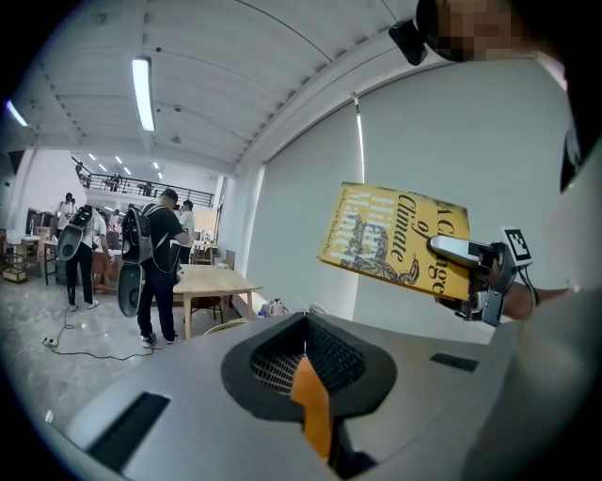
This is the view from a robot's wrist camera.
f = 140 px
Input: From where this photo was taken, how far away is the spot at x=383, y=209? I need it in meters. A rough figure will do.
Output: About 0.2 meters.
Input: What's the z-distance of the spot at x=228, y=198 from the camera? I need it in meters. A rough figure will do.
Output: About 3.1 meters.
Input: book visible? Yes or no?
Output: Yes.
